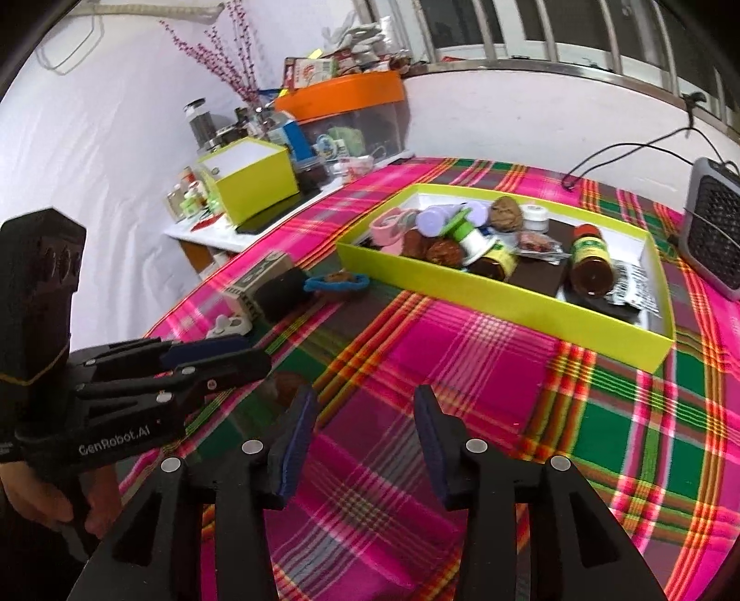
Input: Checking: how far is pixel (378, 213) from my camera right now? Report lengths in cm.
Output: Roughly 28.4 centimeters from the viewpoint.
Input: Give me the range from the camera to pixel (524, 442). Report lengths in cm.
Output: 12.4 centimeters from the camera.
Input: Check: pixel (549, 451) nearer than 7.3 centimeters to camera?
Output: no
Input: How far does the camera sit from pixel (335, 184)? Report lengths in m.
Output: Somewhere near 0.508 meters.
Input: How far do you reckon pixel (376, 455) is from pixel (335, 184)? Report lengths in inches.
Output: It comes to 19.7 inches.
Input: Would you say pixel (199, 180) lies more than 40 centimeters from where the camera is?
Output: yes
